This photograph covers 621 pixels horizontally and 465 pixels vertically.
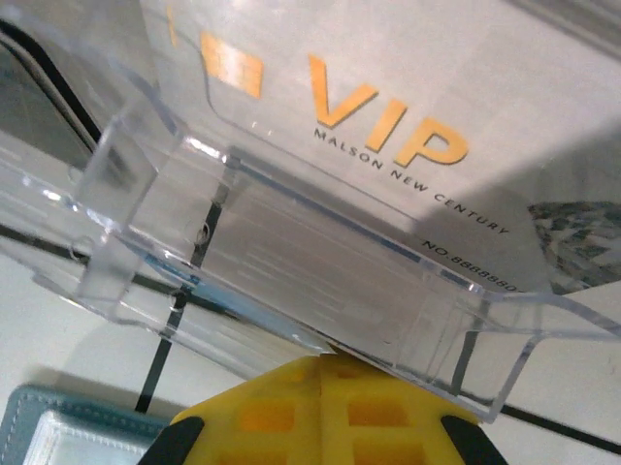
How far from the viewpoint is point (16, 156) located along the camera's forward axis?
0.425ft

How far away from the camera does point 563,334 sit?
0.14m

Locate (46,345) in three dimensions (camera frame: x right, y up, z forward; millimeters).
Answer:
(-89, -37, 127)

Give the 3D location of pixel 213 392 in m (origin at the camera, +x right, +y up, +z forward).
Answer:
(-0.033, -0.053, 0.129)

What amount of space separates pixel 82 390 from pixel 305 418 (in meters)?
0.10

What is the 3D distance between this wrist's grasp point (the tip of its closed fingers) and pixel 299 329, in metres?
0.04

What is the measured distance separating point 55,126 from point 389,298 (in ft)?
0.42

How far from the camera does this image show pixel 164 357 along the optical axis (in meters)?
0.13

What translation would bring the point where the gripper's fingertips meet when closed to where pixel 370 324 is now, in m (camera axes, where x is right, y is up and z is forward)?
(0.018, 0.005, 0.037)

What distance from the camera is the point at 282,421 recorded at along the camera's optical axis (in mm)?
72

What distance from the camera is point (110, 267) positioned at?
129mm

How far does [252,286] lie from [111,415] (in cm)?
6.0

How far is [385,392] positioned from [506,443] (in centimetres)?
9.3

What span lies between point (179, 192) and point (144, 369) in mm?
61

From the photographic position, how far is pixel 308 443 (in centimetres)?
5.7

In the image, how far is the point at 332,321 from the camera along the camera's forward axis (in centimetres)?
13.0

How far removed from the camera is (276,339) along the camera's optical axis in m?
0.13

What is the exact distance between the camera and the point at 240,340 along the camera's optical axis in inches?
5.12

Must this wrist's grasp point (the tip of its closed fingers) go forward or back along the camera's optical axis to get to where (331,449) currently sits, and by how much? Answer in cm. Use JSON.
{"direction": "back", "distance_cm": 3.7}

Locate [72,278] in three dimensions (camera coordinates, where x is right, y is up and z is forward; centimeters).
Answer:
(-8.1, -1.4, 12.9)

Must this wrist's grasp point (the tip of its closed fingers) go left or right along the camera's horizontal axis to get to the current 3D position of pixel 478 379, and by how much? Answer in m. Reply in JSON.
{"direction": "right", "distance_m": 0.057}
